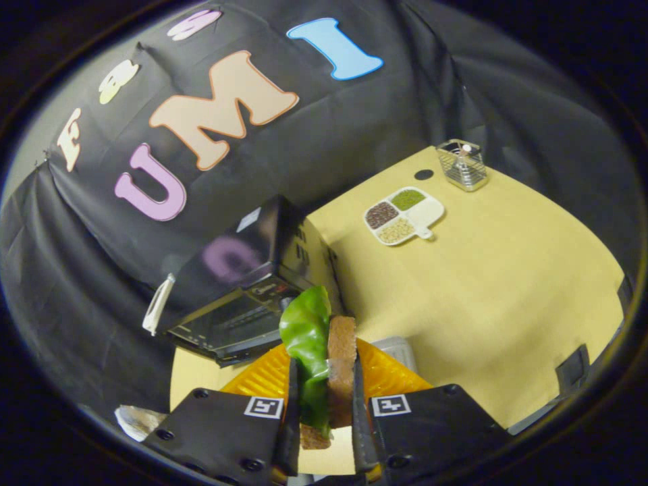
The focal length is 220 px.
3D distance between the black toaster oven at (247, 277) and the small black disc at (423, 174) (cm) = 51.1
3D dist the orange ribbed plate at (385, 378) to the surface at (287, 145) (cm) = 63.5
Euclidean distance the green lettuce leaf at (306, 331) to the white divided dish at (403, 214) (cm) = 39.5
proximity winner the white divided dish at (403, 214) vs the tan table at (483, 290) = tan table
viewer distance to the black toaster oven at (247, 277) (cm) = 23.7
the small black disc at (423, 174) to the green lettuce leaf at (306, 331) depth separation (cm) = 40.5
the surface at (383, 218) range from camera (cm) = 46.7
lens-to-orange ribbed plate at (385, 378) distance (cm) = 8.1
